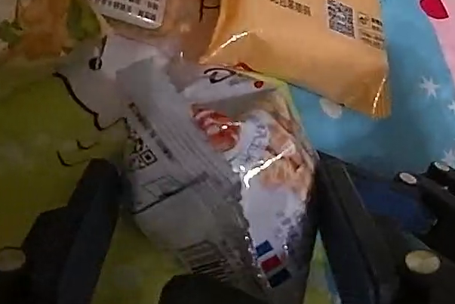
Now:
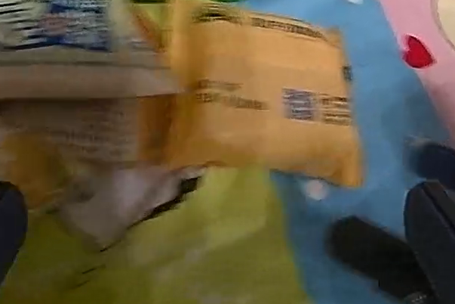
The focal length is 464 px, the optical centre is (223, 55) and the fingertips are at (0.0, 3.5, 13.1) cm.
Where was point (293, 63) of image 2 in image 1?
out of view
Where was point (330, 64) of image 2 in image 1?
out of view
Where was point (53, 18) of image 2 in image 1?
out of view
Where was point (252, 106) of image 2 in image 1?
[296, 8]
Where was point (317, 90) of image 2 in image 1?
[357, 8]
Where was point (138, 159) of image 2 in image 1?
[166, 32]
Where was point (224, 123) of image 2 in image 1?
[268, 19]
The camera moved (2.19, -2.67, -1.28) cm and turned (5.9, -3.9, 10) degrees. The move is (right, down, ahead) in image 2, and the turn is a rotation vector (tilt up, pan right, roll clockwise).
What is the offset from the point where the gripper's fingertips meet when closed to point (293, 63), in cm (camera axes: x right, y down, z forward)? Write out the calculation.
In image 1: out of view, so can't triangulate
Depth: about 18.5 cm
Right of the camera = (x - centre x) * depth / focal length = (293 - 223) * 18.5 / 464 = 2.8 cm
Down from the camera = (y - centre y) * depth / focal length = (63 - 55) * 18.5 / 464 = 0.3 cm
Offset = (right, down, depth) - fingertips = (2.8, 0.3, 18.5) - (0.0, 3.5, 13.1) = (2.8, -3.2, 5.4) cm
Would closing now pinch that exact spot? no
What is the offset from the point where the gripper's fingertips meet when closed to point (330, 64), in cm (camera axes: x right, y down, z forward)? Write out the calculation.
In image 1: out of view, so can't triangulate
Depth: about 19.5 cm
Right of the camera = (x - centre x) * depth / focal length = (330 - 223) * 19.5 / 464 = 4.5 cm
Down from the camera = (y - centre y) * depth / focal length = (64 - 55) * 19.5 / 464 = 0.4 cm
Offset = (right, down, depth) - fingertips = (4.5, 0.4, 19.5) - (0.0, 3.5, 13.1) = (4.5, -3.1, 6.4) cm
Would closing now pinch that exact spot? no
